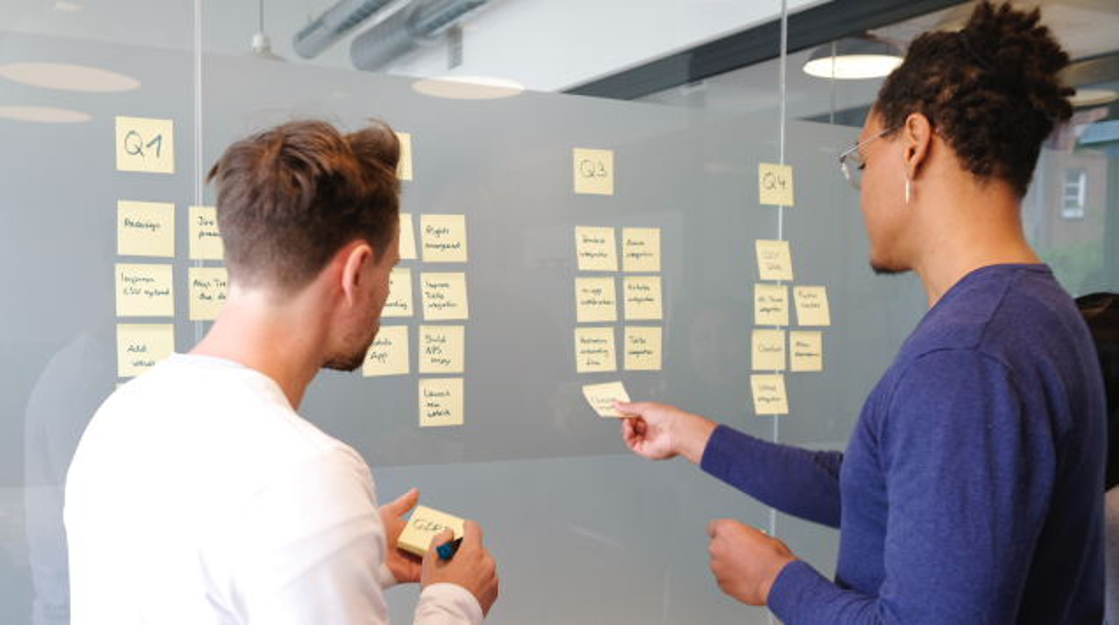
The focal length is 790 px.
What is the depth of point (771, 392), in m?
2.258
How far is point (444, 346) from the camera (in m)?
1.843
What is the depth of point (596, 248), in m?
2.010
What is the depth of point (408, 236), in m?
1.799
